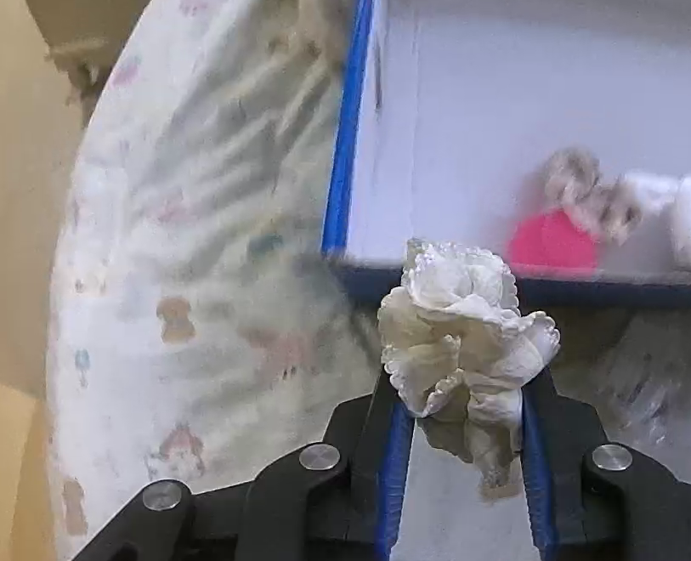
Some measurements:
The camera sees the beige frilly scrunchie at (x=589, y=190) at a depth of 22.2 centimetres.
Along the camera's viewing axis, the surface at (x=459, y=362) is 9.7 centimetres out.
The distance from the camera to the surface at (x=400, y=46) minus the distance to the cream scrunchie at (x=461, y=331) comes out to 20.0 centimetres.
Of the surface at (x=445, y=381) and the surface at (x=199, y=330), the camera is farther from the surface at (x=199, y=330).
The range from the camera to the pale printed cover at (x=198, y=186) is 29.8 centimetres.
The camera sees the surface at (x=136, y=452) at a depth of 23.2 centimetres.
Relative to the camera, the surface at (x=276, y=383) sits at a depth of 24.7 centimetres.
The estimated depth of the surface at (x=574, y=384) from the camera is 23.2 centimetres.
